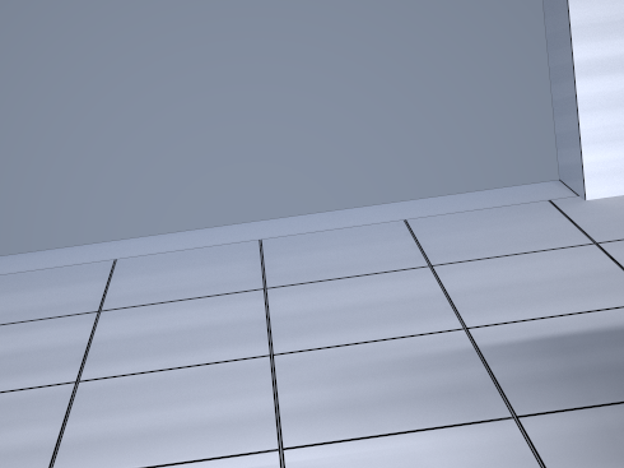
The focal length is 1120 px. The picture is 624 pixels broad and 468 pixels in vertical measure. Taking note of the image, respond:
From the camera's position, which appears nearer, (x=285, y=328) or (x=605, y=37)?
(x=285, y=328)

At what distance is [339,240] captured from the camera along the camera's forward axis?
4.55 m

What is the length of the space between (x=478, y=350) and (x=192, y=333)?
0.96 m

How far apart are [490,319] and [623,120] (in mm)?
1396

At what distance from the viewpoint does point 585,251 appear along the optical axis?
4.09m

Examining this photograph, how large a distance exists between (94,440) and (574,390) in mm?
1291

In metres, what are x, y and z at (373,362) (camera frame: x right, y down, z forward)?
(0.18, 0.37, 3.40)

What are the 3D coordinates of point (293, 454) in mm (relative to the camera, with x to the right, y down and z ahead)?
(-49, 547, 2929)

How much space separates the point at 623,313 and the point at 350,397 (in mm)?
927

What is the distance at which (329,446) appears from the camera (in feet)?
9.67

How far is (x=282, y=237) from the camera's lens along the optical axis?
4.67m

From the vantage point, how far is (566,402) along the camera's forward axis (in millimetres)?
3030

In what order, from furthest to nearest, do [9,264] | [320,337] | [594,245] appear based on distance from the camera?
[9,264]
[594,245]
[320,337]

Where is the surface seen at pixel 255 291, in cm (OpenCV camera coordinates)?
(-21, 20, 410)

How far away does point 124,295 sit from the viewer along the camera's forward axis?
4229 millimetres

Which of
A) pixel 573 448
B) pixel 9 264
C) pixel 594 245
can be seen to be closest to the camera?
pixel 573 448

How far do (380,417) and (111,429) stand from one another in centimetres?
74

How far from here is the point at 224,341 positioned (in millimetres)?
3691

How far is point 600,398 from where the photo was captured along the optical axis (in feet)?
9.93

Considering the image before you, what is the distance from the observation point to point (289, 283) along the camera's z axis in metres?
4.13

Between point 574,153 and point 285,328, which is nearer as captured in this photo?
point 285,328

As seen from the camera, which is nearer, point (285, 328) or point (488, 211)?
point (285, 328)

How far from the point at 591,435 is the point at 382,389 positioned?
0.61 meters
